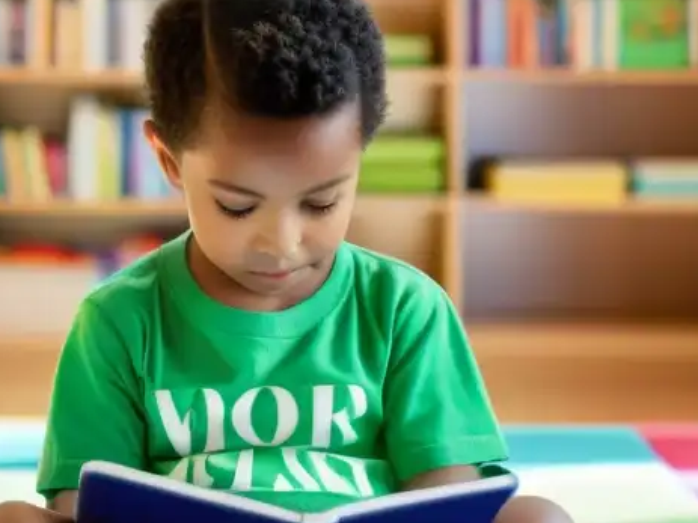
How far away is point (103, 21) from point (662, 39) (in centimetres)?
118

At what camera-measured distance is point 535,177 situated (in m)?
4.45

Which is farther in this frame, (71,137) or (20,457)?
(71,137)

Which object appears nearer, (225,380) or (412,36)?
(225,380)

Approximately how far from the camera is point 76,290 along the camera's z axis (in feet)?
14.6

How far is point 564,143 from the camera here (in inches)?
187

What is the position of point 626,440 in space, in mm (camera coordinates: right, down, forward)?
(429, 278, 3280)

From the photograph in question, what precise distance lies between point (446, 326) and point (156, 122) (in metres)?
0.32

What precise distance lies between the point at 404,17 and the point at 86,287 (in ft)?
3.09

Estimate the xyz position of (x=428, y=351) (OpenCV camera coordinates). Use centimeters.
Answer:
(7, 8, 185)

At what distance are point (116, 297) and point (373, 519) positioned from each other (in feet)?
1.16

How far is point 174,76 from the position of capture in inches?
70.3

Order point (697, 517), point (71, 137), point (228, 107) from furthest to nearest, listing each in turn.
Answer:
point (71, 137) > point (697, 517) > point (228, 107)

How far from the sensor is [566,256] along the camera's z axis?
188 inches

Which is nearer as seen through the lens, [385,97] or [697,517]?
[385,97]

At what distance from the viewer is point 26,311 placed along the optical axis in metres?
4.47

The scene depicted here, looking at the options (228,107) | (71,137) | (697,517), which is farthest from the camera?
(71,137)

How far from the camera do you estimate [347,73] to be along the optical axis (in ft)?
5.78

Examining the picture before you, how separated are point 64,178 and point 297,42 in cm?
281

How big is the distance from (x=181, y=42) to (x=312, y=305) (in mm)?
256

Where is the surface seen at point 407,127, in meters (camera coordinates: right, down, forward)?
(0.13, -0.30, 4.69)

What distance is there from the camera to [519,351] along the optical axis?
4424mm

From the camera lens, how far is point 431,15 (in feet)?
15.4
